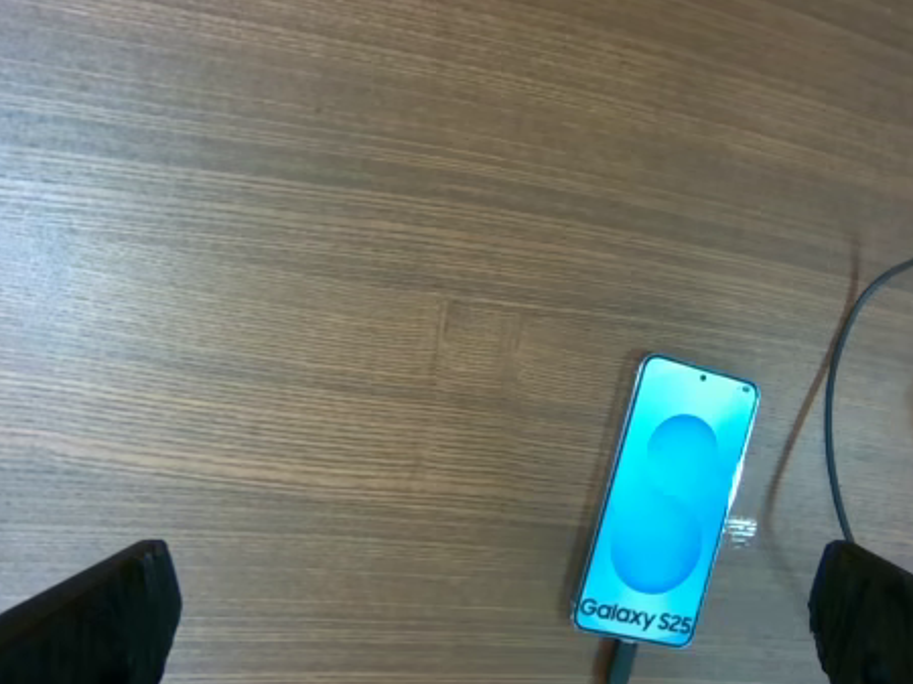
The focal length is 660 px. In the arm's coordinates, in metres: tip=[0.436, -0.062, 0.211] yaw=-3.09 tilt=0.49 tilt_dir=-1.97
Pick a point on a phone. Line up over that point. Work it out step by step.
Phone: pixel (688, 425)
Where the gripper would land: (391, 405)
Gap right in the picture ≈ 0.152 m
Gap up in the picture ≈ -0.011 m
Picture right, in the arm's axes = (cos(yaw), sin(yaw)) = (cos(-3.09), sin(-3.09)) = (-0.999, -0.052)
Picture up, in the arm's axes = (-sin(yaw), cos(yaw)) = (0.052, -0.999)
Move = gap right × picture right + gap up × picture up = 0.152 × (-0.999, -0.052) + (-0.011) × (0.052, -0.999) = (-0.152, 0.003) m
Goal = tip + move = (0.436, -0.062) + (-0.152, 0.003) = (0.284, -0.059) m
Distance to move = √((-0.152)² + 0.003²) = 0.152 m
Lined up to begin with (within 0.02 m)? 0.152 ≥ 0.02, so no
